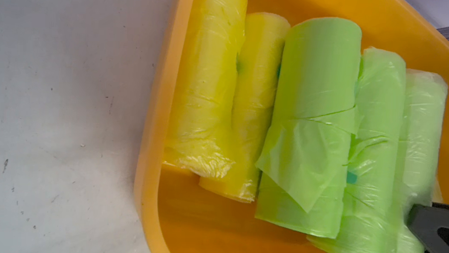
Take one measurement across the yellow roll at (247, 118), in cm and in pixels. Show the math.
Real span ≈ 13.0 cm
Edge pixels: (225, 196), (277, 15)
Span in the image = √((277 - 225)² + (196 - 15)²) = 188 px
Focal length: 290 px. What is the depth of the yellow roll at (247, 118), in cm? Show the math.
Depth = focal length × real span / span in the image = 290 × 13.0 / 188 = 20.1 cm
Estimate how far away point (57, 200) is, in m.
0.179
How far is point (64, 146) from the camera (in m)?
0.183
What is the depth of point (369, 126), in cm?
19.1
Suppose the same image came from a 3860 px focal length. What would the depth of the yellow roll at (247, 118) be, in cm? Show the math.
Depth = focal length × real span / span in the image = 3860 × 13.0 / 188 = 266.9 cm
